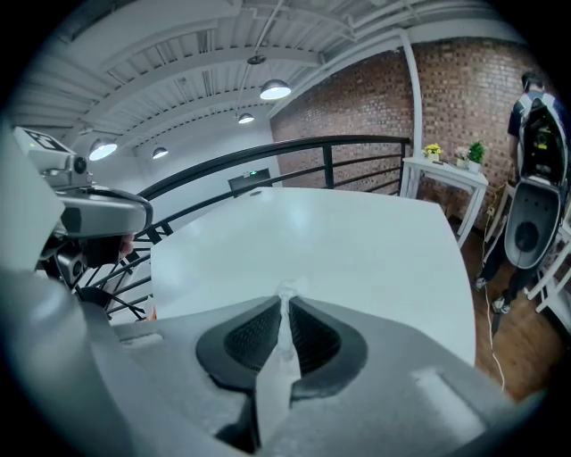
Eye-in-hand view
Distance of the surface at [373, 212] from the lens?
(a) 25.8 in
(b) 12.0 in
b
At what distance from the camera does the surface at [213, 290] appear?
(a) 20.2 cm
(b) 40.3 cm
a
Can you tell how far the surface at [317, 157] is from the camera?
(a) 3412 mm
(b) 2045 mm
a
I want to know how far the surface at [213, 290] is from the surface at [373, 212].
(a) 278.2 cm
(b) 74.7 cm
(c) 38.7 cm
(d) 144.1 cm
c
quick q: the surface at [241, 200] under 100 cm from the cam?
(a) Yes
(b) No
a
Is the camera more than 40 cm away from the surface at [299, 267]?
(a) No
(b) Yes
a
